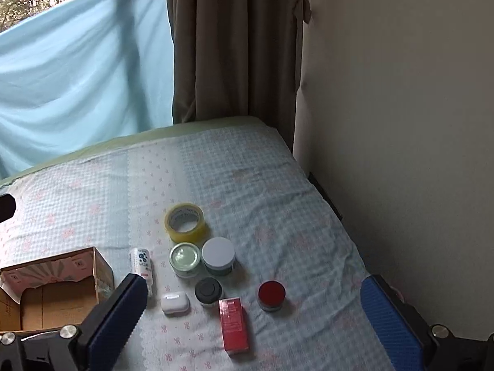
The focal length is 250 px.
1. Confirm or deny: the small red-lidded jar seen at x=271, y=294 is wider than 3.1 centimetres. (yes/no)
yes
2. Find the distance between the red carton seen at x=232, y=318 and the cardboard box seen at x=52, y=292. Measure in centimetres.
about 46.2 centimetres
